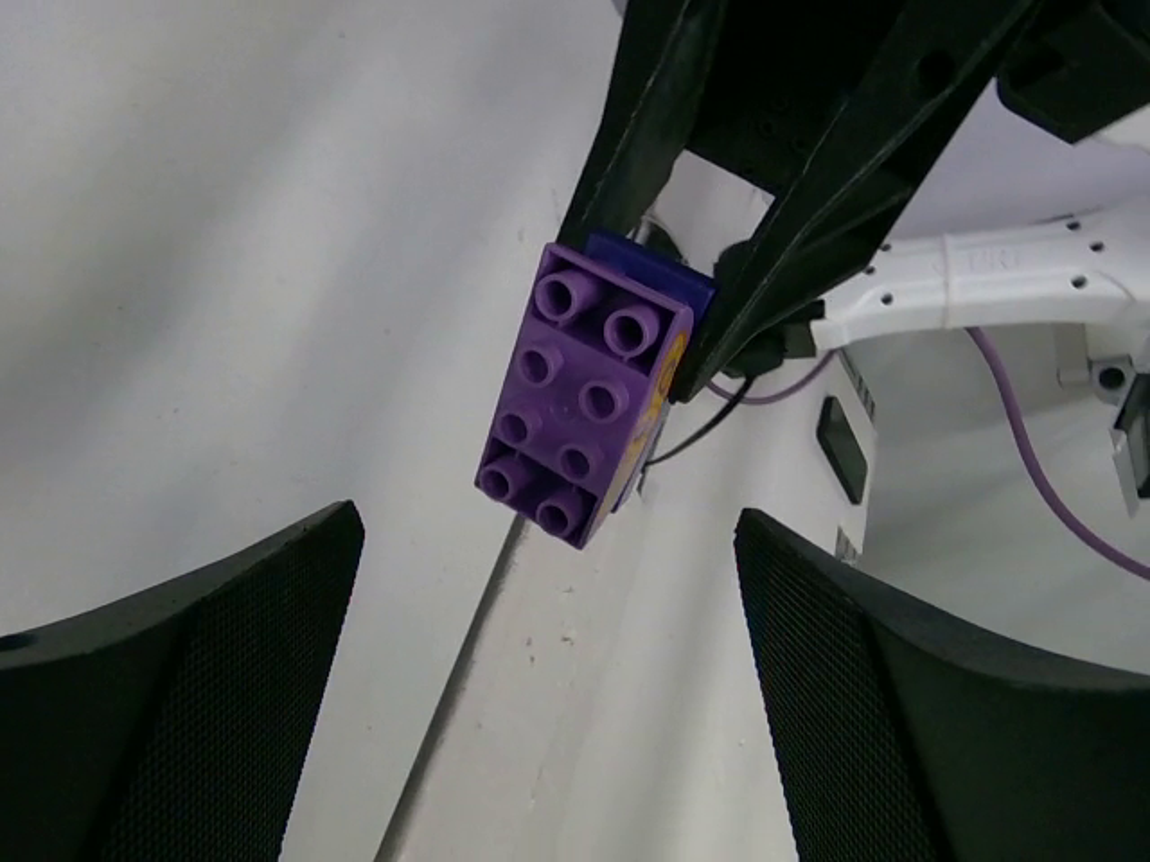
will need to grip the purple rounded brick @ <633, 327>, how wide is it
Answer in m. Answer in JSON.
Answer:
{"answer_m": 0.010}
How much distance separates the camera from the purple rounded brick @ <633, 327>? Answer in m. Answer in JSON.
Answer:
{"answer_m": 0.138}
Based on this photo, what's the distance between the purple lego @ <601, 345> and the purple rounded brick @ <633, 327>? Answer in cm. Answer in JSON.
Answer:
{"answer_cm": 0.7}
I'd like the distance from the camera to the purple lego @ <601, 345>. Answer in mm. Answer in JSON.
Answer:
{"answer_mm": 138}
